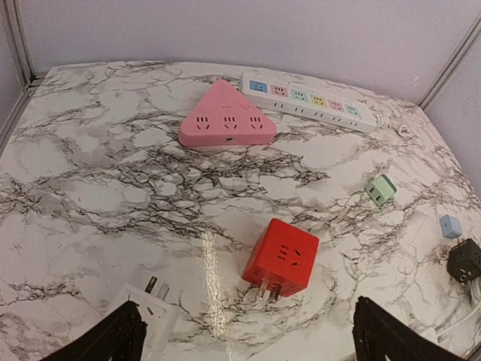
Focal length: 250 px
> Please say which is closer to the gripper's fingertips: the plug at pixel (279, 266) or the dark green cube adapter.
The plug
> If the gripper picked up the long white power strip, would it bring it closer to the camera or farther from the camera to place it at the plug?
Closer
> Taking the long white power strip as the reference point, is the dark green cube adapter to the right or to the left in the picture?
Right
